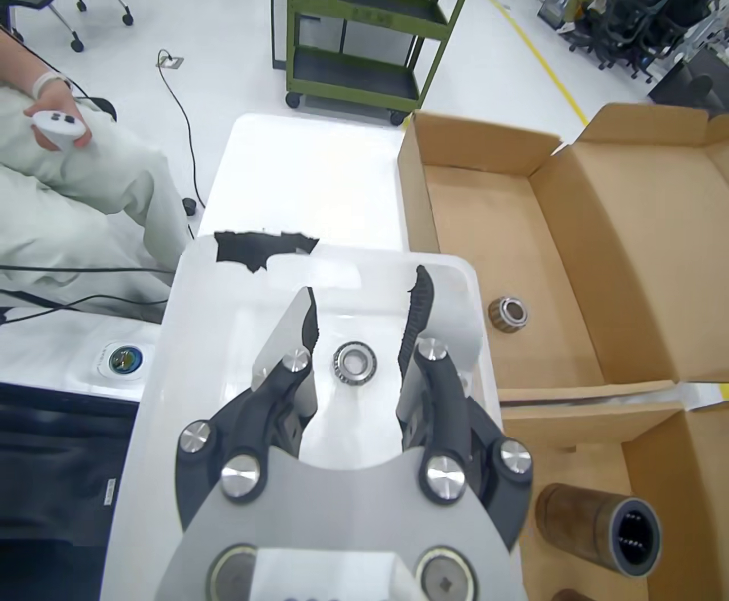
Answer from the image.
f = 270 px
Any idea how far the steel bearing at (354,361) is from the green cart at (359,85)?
138.9cm
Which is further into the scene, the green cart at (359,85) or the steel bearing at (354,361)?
the green cart
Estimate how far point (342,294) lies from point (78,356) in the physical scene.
47.6cm
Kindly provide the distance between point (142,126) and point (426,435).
156.6cm
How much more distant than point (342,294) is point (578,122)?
137.2cm
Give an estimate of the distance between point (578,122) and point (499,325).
214.3cm
